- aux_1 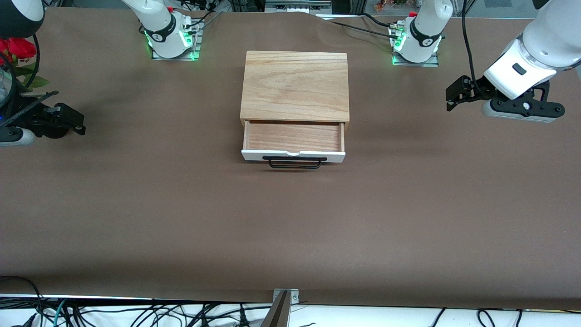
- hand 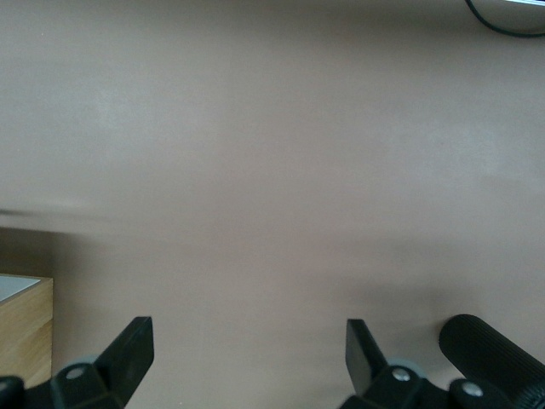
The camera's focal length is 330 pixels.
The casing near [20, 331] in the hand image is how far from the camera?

around 50.1 cm

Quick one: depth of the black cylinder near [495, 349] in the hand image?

around 50.7 cm

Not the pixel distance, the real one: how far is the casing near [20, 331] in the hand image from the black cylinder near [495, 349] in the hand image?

around 73.3 cm

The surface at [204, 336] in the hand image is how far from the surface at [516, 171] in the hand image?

around 62.6 cm

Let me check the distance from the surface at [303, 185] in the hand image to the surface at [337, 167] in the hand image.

around 6.5 cm

